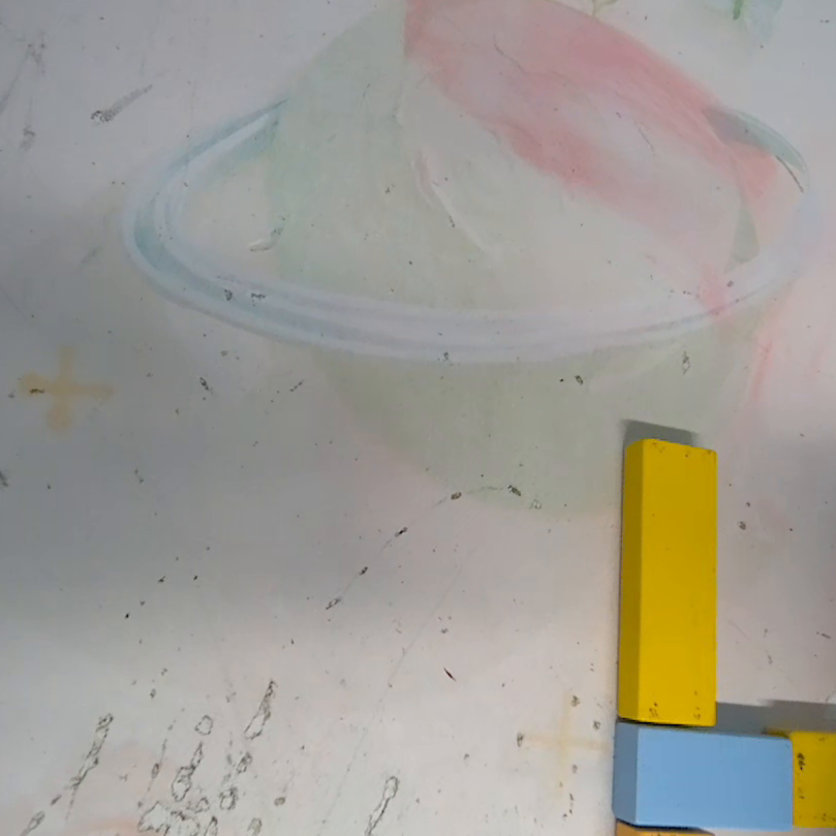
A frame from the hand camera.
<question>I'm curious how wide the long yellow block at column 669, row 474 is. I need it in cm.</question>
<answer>3 cm</answer>
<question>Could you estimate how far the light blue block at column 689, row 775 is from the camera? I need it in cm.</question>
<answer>23 cm</answer>
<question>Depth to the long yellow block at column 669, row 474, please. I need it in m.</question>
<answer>0.24 m</answer>
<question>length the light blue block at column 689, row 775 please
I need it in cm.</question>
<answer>6 cm</answer>
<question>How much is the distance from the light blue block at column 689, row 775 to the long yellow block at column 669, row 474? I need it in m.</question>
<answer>0.09 m</answer>
